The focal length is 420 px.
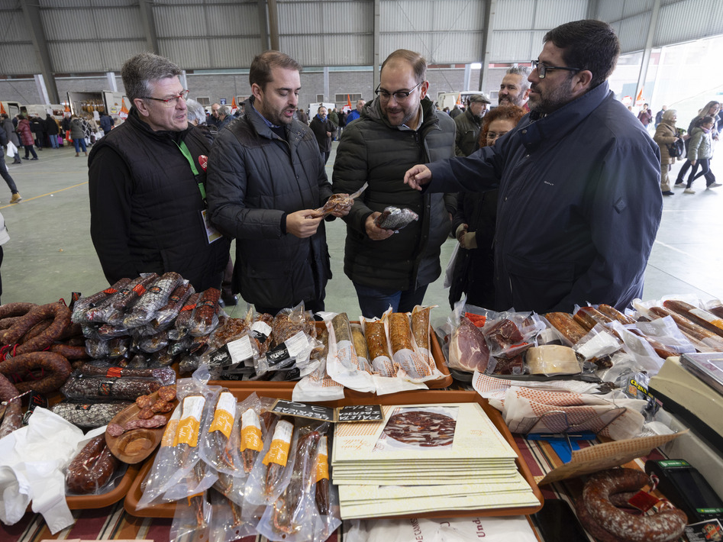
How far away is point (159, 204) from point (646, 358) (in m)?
2.18

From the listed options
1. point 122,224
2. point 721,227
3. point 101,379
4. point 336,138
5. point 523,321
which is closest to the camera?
point 101,379

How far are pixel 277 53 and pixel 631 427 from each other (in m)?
2.03

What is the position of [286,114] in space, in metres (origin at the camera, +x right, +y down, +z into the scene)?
(-0.37, -0.77, 2.06)

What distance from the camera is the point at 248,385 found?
1384mm

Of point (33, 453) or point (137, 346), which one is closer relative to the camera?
point (33, 453)

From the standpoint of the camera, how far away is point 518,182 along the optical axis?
6.43ft

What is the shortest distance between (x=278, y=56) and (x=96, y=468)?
5.90ft

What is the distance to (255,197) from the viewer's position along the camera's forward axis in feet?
6.87

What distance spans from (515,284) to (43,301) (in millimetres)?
4558

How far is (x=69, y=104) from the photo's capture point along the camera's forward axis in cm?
2041

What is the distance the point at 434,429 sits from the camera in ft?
4.00

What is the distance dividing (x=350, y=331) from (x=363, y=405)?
361 millimetres

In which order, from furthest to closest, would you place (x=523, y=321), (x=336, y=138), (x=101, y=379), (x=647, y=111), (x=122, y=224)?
(x=336, y=138) → (x=647, y=111) → (x=122, y=224) → (x=523, y=321) → (x=101, y=379)

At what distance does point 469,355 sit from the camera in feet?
4.97

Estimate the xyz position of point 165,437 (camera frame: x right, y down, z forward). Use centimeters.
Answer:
(-53, 45, 112)

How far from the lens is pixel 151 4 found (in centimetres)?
1927

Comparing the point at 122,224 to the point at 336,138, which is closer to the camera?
the point at 122,224

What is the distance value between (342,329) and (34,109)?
2360 cm

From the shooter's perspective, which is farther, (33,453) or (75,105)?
(75,105)

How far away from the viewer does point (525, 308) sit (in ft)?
6.68

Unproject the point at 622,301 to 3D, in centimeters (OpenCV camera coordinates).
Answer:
(111, 13, 187)

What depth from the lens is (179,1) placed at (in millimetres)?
19544
